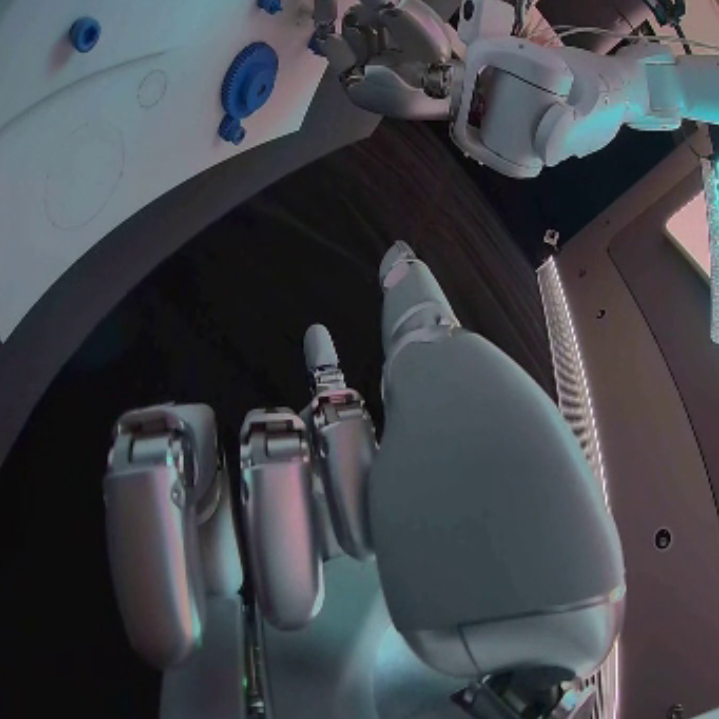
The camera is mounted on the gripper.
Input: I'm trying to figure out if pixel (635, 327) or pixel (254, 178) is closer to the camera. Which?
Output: Pixel (254, 178)
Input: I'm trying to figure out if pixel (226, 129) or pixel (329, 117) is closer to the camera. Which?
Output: Pixel (226, 129)
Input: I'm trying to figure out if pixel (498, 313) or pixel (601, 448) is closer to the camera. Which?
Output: Pixel (601, 448)
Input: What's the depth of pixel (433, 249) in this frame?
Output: Roughly 125 centimeters
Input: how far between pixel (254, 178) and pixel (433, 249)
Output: Roughly 104 centimeters
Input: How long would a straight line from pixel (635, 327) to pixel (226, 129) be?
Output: Roughly 197 centimeters
